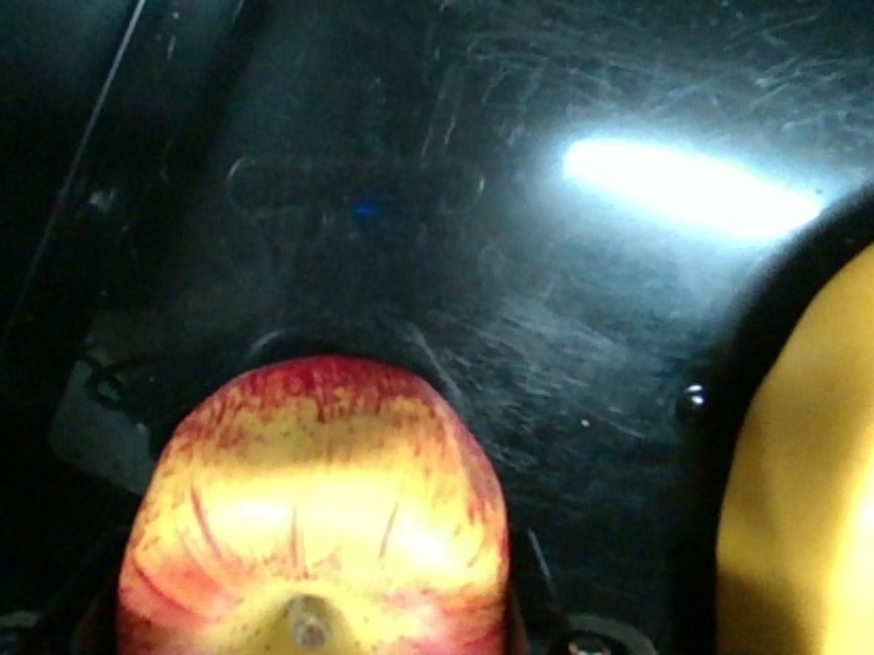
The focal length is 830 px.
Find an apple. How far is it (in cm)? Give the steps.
Pixel: (312, 581)
Edge pixels: (121, 572), (505, 572)
Span in the image = 505 - 121 = 384 px
Actual span ≈ 5.9 cm
Distance from the camera = focal length · actual span / span in the image = 830 · 5.9 / 384 = 12.8 cm
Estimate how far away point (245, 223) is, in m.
0.180
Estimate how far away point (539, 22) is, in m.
0.176
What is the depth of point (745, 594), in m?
0.166
